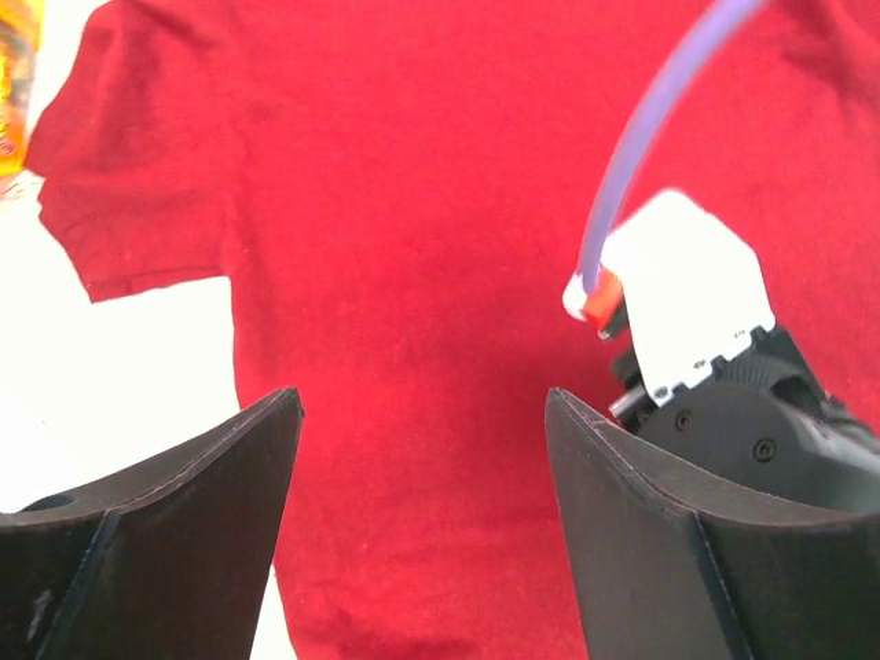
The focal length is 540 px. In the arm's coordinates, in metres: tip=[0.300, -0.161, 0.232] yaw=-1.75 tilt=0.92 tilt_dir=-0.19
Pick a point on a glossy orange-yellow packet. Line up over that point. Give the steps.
Glossy orange-yellow packet: at (22, 72)
Where the gripper would land: (431, 377)
Error right in the image ~ -0.269 m
Error up in the image ~ 0.204 m
Image right, in the arm's axes = (cos(yaw), sin(yaw)) = (cos(-1.75), sin(-1.75)) = (-0.178, -0.984)
Image up, in the arm's axes = (-sin(yaw), cos(yaw)) = (0.984, -0.178)
Move = error right * image right + error up * image up = -0.269 * (-0.178, -0.984) + 0.204 * (0.984, -0.178) = (0.249, 0.228) m
New position = tip + move = (0.300, -0.161) + (0.249, 0.228) = (0.549, 0.067) m
Length of the move = sqrt(0.249**2 + 0.228**2) = 0.338 m
Already lined up (within 0.02 m)? 0.338 >= 0.02, so no
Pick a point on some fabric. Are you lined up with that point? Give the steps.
Fabric: at (382, 164)
Where the gripper would land: (431, 377)
Error right in the image ~ -0.032 m
Error up in the image ~ 0.146 m
Image right, in the arm's axes = (cos(yaw), sin(yaw)) = (cos(-1.75), sin(-1.75)) = (-0.178, -0.984)
Image up, in the arm's axes = (-sin(yaw), cos(yaw)) = (0.984, -0.178)
Move = error right * image right + error up * image up = -0.032 * (-0.178, -0.984) + 0.146 * (0.984, -0.178) = (0.149, 0.006) m
New position = tip + move = (0.300, -0.161) + (0.149, 0.006) = (0.449, -0.155) m
Length of the move = sqrt(0.149**2 + 0.006**2) = 0.149 m
Lined up (within 0.02 m)? 0.149 >= 0.02, so no
